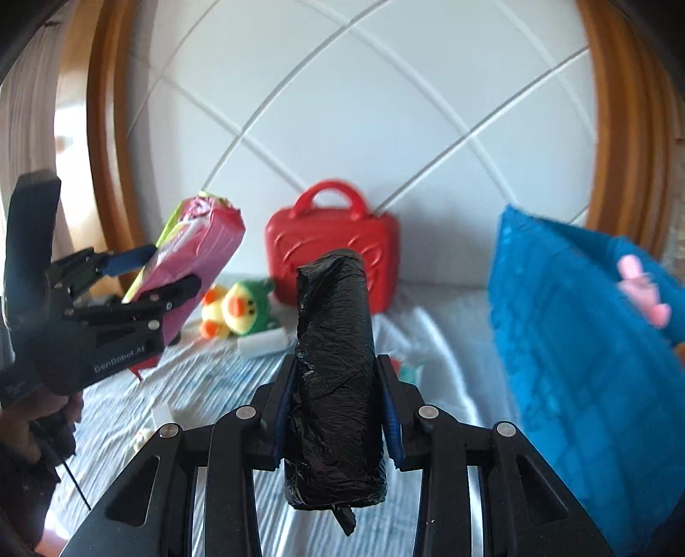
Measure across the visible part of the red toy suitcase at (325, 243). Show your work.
Actual size ~ 28.8 cm
Opposite edges: (266, 237), (398, 251)
Size in the image = sqrt((398 - 266)**2 + (251 - 237)**2) = 133 px
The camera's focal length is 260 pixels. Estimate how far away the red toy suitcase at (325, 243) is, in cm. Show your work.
Depth = focal length * actual size / size in the image = 260 * 28.8 / 133 = 56.3 cm
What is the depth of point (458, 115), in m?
0.50
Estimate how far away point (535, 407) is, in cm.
25.9
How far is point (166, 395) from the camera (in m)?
0.42
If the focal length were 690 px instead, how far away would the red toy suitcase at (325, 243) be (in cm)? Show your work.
Depth = focal length * actual size / size in the image = 690 * 28.8 / 133 = 149.4 cm
